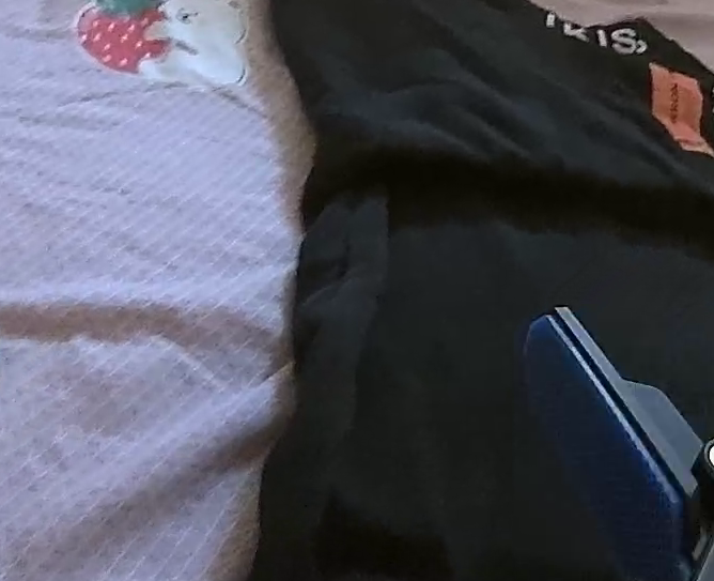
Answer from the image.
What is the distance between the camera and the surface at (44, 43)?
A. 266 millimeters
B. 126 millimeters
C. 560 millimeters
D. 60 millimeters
A. 266 millimeters
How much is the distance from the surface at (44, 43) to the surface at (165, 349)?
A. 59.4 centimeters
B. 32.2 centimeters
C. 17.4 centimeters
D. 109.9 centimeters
C. 17.4 centimeters
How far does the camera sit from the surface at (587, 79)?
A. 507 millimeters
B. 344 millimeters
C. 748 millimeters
B. 344 millimeters
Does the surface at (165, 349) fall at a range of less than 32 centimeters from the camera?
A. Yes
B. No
A. Yes
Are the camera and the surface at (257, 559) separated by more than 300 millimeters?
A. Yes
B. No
B. No
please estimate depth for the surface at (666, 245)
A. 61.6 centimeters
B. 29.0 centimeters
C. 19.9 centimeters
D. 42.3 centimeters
B. 29.0 centimeters
